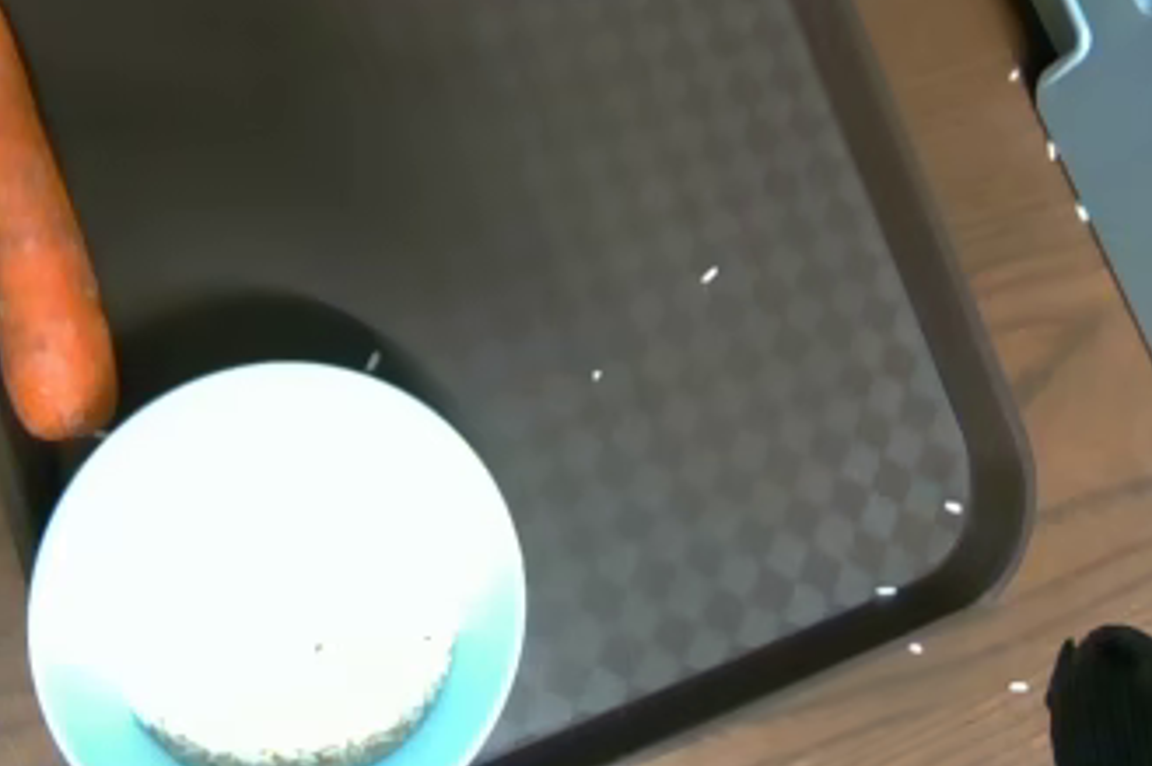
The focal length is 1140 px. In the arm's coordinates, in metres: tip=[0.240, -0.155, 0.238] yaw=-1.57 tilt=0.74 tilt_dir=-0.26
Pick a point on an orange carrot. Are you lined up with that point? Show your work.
Orange carrot: at (33, 260)
Going straight down, the gripper lands at: (319, 612)
Offset right in the picture ~ -0.082 m
Offset up in the picture ~ 0.091 m
Picture right, in the arm's axes = (cos(yaw), sin(yaw)) = (cos(-1.57), sin(-1.57)) = (0.001, -1.000)
Picture up, in the arm's axes = (-sin(yaw), cos(yaw)) = (1.000, 0.001)
Move = offset right * picture right + offset up * picture up = -0.082 * (0.001, -1.000) + 0.091 * (1.000, 0.001) = (0.091, 0.082) m
Target = tip + move = (0.240, -0.155) + (0.091, 0.082) = (0.331, -0.073) m
Length of the move = sqrt(0.091**2 + 0.082**2) = 0.122 m
Lined up (within 0.02 m)? 0.122 >= 0.02, so no
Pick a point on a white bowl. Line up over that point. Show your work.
White bowl: at (281, 610)
Going straight down, the gripper lands at: (319, 612)
Offset right in the picture ~ -0.010 m
Offset up in the picture ~ 0.001 m
Picture right, in the arm's axes = (cos(yaw), sin(yaw)) = (cos(-1.57), sin(-1.57)) = (0.001, -1.000)
Picture up, in the arm's axes = (-sin(yaw), cos(yaw)) = (1.000, 0.001)
Move = offset right * picture right + offset up * picture up = -0.010 * (0.001, -1.000) + 0.001 * (1.000, 0.001) = (0.001, 0.010) m
Target = tip + move = (0.240, -0.155) + (0.001, 0.010) = (0.241, -0.145) m
Length of the move = sqrt(0.001**2 + 0.010**2) = 0.010 m
Lined up before the move (within 0.02 m)? 0.010 < 0.02, so yes
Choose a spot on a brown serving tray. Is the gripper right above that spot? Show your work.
Brown serving tray: at (586, 113)
Going straight down, the gripper lands at: (319, 612)
Offset right in the picture ~ 0.079 m
Offset up in the picture ~ 0.160 m
Picture right, in the arm's axes = (cos(yaw), sin(yaw)) = (cos(-1.57), sin(-1.57)) = (0.001, -1.000)
Picture up, in the arm's axes = (-sin(yaw), cos(yaw)) = (1.000, 0.001)
Move = offset right * picture right + offset up * picture up = 0.079 * (0.001, -1.000) + 0.160 * (1.000, 0.001) = (0.160, -0.079) m
Target = tip + move = (0.240, -0.155) + (0.160, -0.079) = (0.400, -0.234) m
Length of the move = sqrt(0.160**2 + (-0.079)**2) = 0.178 m
Lined up (within 0.02 m)? 0.178 >= 0.02, so no
